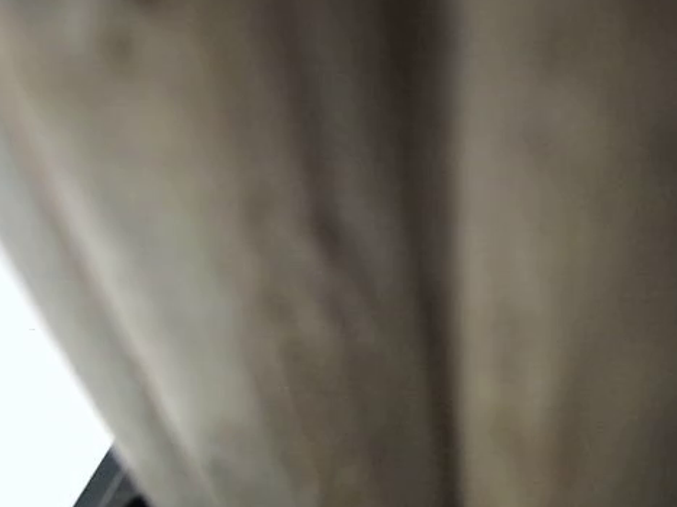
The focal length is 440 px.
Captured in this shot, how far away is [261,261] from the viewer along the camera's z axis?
5.8 cm

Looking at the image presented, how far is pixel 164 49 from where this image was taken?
5.8 cm

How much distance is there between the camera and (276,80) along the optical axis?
5.5 cm

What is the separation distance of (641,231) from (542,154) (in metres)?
0.014

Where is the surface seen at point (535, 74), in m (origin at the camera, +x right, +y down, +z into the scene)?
(0.022, -0.020, 0.048)

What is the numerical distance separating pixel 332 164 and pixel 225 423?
1.47 inches

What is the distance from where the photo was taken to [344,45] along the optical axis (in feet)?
0.168

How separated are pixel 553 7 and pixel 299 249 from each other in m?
0.040

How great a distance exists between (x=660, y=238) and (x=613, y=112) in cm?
1.5

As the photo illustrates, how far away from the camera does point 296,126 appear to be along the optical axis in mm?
55

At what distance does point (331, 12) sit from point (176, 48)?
0.020 metres

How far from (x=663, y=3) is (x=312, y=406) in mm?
62

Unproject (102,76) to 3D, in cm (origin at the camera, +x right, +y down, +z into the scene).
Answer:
(-3.0, -2.3, 6.0)

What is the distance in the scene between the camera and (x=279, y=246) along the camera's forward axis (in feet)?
0.190

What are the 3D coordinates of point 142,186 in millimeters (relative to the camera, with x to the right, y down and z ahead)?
(-26, -9, 61)

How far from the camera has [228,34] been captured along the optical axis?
55 mm

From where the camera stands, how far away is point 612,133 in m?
0.047

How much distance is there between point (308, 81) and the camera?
5.4 centimetres
